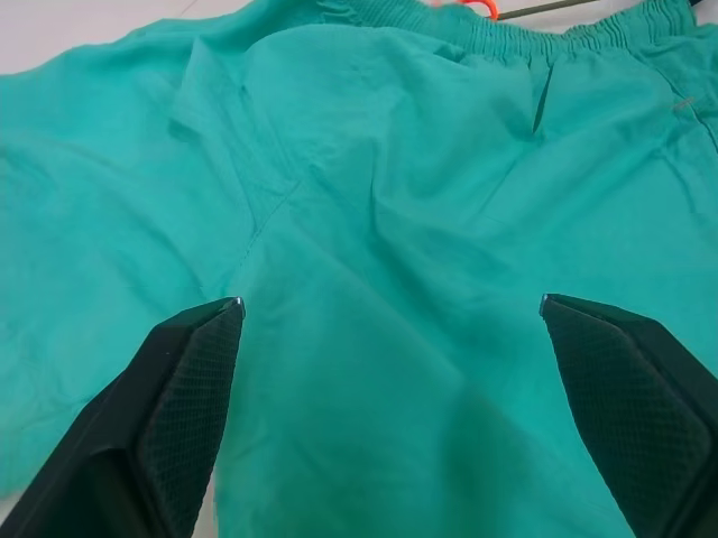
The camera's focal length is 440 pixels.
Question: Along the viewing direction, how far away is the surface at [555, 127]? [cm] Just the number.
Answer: 22.1

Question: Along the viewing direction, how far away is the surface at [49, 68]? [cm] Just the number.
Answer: 27.6

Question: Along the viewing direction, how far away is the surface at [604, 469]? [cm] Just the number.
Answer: 7.8

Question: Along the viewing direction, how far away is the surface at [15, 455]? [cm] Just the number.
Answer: 15.3

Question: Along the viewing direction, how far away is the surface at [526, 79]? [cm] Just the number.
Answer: 23.7

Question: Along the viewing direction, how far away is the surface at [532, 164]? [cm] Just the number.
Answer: 20.8

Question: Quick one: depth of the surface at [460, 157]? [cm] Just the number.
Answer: 21.1

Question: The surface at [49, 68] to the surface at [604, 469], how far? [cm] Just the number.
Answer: 35.2

